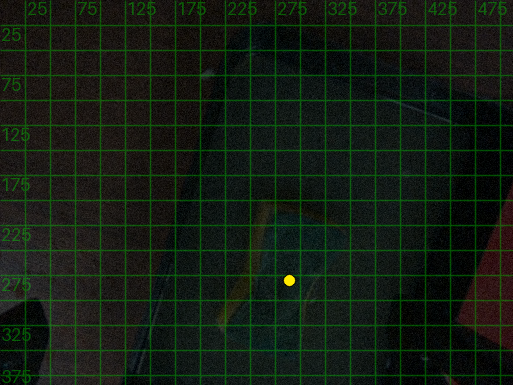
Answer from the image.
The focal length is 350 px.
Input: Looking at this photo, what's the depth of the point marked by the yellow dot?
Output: approx. 21.9 cm
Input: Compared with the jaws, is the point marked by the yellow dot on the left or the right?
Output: right
